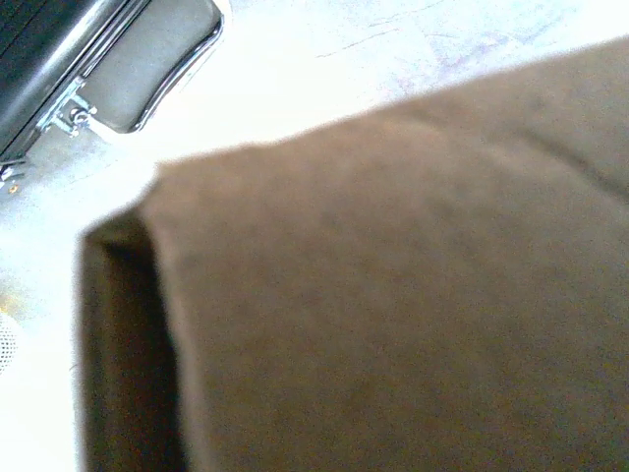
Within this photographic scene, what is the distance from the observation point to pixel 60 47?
0.522 feet

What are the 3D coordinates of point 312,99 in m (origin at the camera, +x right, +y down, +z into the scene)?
(0.002, -0.089, 0.250)

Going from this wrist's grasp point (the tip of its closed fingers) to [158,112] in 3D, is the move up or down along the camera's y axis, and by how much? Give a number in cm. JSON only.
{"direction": "up", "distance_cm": 10.9}

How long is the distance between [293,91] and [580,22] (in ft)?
0.745

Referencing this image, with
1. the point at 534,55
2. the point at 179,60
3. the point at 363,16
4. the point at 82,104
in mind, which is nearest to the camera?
the point at 82,104

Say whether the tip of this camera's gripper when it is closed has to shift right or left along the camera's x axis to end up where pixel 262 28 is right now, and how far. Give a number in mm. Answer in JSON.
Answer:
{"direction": "left", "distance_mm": 29}

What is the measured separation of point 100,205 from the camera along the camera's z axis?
0.769 feet

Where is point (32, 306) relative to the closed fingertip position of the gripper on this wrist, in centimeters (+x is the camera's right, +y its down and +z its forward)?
(-17.4, 0.8, 14.7)

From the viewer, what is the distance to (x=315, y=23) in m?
0.238

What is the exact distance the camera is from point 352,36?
246 mm

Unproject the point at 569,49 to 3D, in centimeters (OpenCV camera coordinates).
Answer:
(19.8, -14.2, 29.0)

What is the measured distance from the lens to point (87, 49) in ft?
0.566

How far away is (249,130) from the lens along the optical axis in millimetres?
245

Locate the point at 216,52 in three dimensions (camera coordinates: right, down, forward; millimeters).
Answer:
(-55, -110, 229)

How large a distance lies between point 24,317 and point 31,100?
145 mm

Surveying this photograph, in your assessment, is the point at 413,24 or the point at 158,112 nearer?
the point at 158,112

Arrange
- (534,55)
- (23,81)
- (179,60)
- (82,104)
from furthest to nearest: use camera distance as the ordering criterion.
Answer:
(534,55) → (179,60) → (82,104) → (23,81)

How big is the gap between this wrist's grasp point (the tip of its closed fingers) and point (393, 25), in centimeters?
24.1

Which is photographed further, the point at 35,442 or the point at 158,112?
the point at 35,442

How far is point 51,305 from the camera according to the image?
0.243 m

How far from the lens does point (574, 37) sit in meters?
0.288

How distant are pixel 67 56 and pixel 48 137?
0.237 feet

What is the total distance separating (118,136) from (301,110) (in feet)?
0.366

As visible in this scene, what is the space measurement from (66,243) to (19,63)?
0.114 metres

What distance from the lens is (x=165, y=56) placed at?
8.63 inches

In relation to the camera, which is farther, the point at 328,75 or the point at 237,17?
the point at 328,75

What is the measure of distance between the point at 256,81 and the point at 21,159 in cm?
13.5
